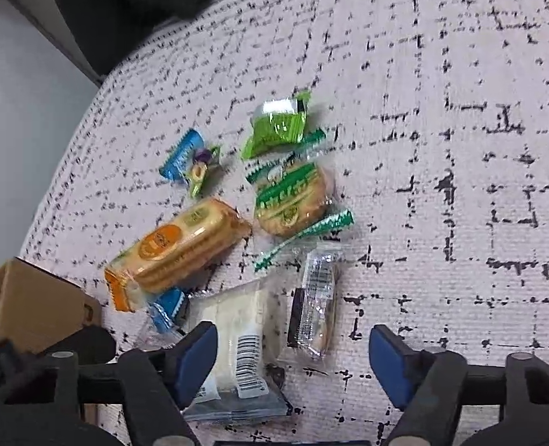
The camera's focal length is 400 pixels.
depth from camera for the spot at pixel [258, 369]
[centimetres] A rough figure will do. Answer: The depth is 18 centimetres.
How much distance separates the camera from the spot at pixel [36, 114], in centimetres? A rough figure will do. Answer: 130 centimetres.
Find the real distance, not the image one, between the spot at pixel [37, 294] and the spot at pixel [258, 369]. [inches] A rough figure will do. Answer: Somewhere around 8 inches.
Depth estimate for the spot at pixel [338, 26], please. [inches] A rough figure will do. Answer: Somewhere near 13 inches.
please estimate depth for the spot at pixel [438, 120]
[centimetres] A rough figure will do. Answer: That's 22 centimetres.
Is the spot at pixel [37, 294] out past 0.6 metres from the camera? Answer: no
